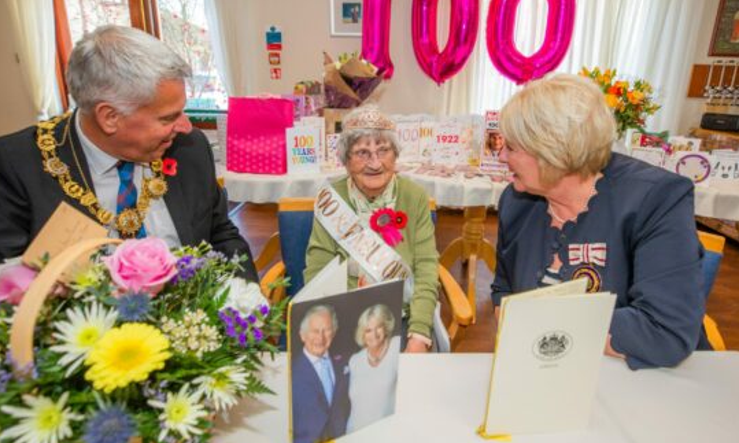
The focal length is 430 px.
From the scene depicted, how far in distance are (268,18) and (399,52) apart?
1496mm

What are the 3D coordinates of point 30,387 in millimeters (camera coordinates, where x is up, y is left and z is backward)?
(-197, 403, -517)

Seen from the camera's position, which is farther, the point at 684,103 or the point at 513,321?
the point at 684,103

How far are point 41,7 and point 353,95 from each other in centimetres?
471

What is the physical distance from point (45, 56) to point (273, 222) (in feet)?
12.0

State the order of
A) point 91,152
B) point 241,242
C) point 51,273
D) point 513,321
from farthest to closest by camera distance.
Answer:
1. point 241,242
2. point 91,152
3. point 513,321
4. point 51,273

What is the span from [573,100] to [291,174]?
1.74 meters

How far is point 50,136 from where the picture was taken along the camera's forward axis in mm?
1212

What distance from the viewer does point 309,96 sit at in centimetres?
280

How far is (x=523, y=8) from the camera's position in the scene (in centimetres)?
424

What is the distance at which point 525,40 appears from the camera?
434 cm

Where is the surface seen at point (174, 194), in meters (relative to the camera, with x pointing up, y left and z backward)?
(0.09, 0.61, -1.35)

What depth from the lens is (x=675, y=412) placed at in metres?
0.84

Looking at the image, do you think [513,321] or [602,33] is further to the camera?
[602,33]

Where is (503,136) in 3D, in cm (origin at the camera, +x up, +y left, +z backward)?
(23, -36, -116)

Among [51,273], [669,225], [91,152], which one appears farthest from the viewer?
[91,152]

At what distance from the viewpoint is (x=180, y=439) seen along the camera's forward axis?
571 mm

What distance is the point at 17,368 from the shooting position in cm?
51

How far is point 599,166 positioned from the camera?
1124 millimetres

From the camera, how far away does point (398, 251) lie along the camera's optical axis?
163 centimetres

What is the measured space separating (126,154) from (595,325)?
1.23 meters

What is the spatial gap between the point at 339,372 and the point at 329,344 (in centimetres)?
7
